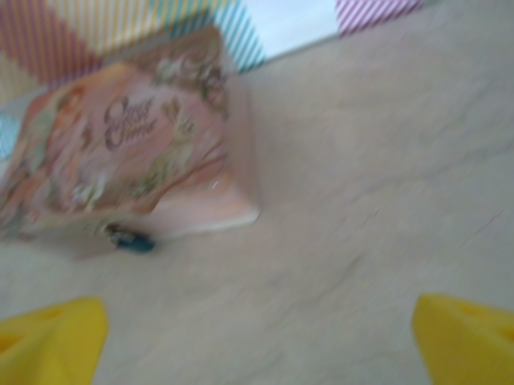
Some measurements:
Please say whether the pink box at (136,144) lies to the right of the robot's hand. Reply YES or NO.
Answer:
NO
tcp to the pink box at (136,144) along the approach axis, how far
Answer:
19.1cm
